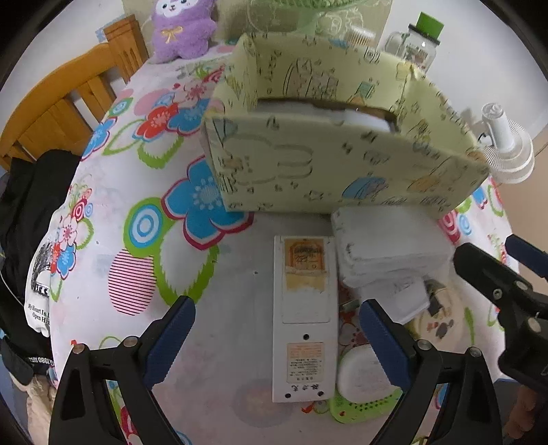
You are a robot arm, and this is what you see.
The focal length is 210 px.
Q1. I want to know how far pixel (405, 354) is from the camera. In centimetres, please.
A1. 6.2 cm.

Q2. How much distance lies between pixel (236, 332) and pixel (264, 377), point to point in centimetres?
A2. 4.1 cm.

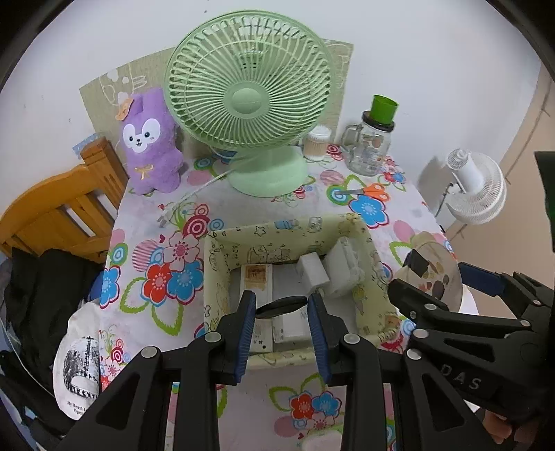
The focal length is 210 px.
Q3. I want to know how far pixel (216, 351) is from the camera. In centimetres, please.
A3. 6.8 cm.

Q4. How much distance lies between pixel (216, 351) and pixel (416, 278), point to point in centimetres?
A4. 14.1 cm.

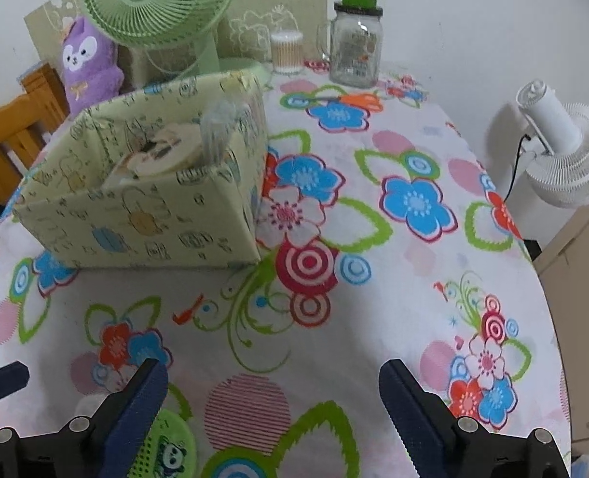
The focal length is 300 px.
Q5. I want to know how far pixel (312, 338) is from the camera. In centimetres, please.
A5. 19.8 cm.

Q6. How much distance lies between pixel (312, 338) and pixel (239, 129), point to point in centimetres?
A6. 14.9 cm.

